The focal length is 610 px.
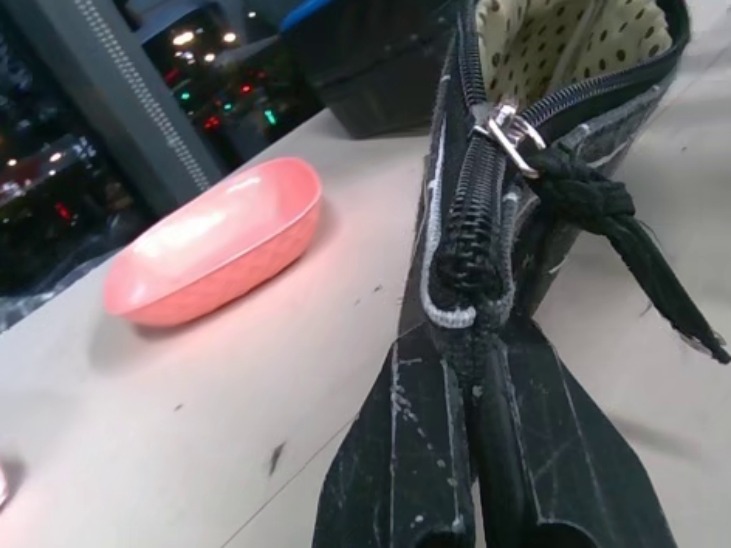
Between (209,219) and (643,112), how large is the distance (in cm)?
35.7

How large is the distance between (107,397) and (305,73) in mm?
293

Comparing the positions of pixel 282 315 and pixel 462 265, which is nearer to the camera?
pixel 462 265

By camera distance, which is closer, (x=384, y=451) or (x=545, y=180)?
(x=384, y=451)

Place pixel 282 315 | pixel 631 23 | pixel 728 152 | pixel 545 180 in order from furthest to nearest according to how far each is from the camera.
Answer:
1. pixel 282 315
2. pixel 728 152
3. pixel 631 23
4. pixel 545 180

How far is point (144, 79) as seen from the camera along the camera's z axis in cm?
74.7

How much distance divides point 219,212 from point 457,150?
36.1cm

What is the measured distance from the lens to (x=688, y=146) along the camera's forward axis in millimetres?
275

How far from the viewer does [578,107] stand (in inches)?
4.38

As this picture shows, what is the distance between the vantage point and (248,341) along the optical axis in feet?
1.06

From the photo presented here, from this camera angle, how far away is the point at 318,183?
0.38 m

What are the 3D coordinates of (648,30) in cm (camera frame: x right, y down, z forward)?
(7.1, -6.1, 15.2)

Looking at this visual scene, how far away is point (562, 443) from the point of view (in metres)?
0.06

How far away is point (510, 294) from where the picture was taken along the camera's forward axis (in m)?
0.07

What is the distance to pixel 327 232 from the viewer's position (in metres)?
0.39

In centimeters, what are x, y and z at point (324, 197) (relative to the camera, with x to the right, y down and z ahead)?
(-2.9, -5.5, 44.9)

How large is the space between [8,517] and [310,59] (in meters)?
0.36

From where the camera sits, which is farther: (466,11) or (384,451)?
(466,11)

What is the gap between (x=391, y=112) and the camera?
46.8 cm

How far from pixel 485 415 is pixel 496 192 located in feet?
0.11

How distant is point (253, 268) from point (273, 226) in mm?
80

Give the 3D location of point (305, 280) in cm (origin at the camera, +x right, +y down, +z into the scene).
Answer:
(-3.3, 0.4, 35.0)

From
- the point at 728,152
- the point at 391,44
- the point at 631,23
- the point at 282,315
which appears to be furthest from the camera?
the point at 391,44
